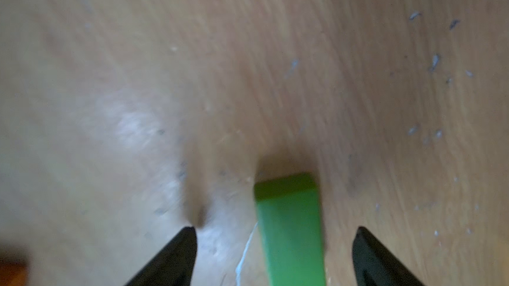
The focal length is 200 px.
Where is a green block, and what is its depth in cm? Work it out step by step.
Pixel: (287, 200)
Edge pixels: (262, 241), (321, 233)
Span in the image = √((321 - 262)² + (241 - 233)²) = 60 px
Actual span ≈ 2.9 cm
Distance from the camera = focal length × actual span / span in the image = 200 × 2.9 / 60 = 9.7 cm
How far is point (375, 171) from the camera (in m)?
0.108
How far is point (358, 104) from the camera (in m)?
0.097
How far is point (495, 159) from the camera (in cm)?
11.8
